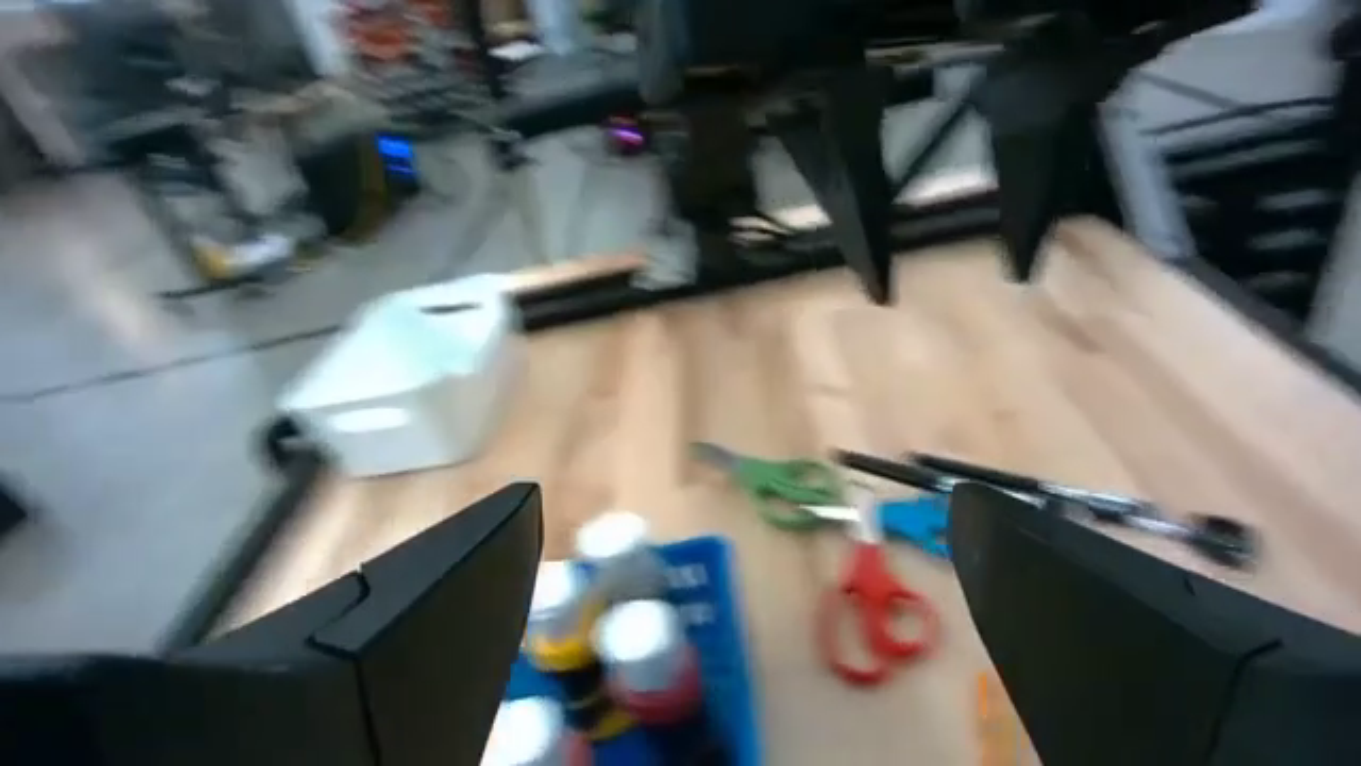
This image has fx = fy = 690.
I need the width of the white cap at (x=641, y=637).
~1.3 in
